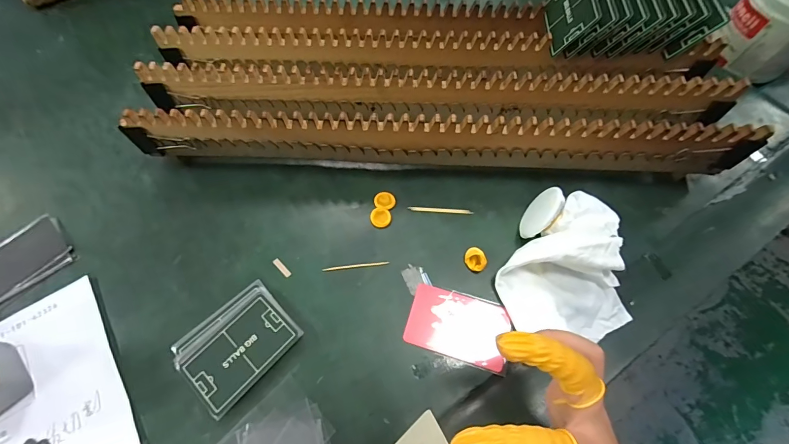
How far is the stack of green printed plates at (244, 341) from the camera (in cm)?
30.3
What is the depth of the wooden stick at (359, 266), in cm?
33.7
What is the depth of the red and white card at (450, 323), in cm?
31.2
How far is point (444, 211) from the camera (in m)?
0.360
